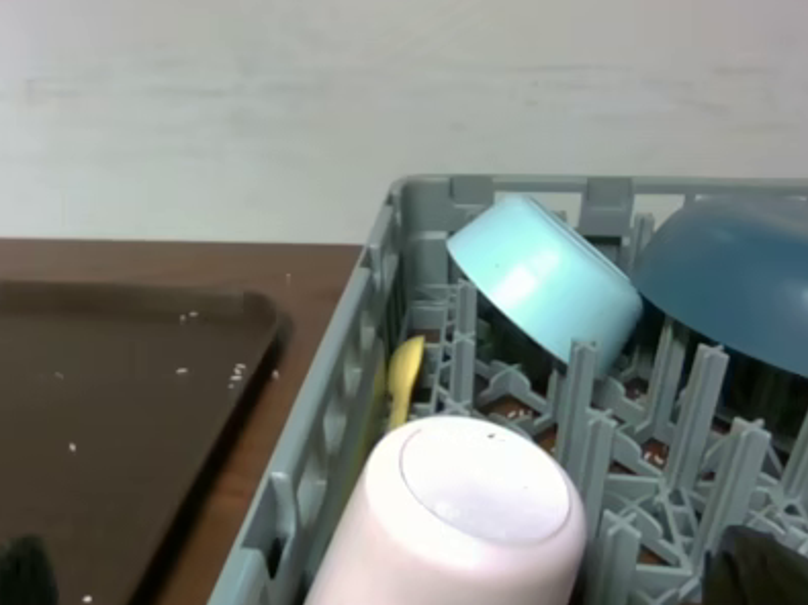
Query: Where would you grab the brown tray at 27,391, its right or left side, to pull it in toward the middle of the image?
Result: right
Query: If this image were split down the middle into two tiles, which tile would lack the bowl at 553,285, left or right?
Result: left
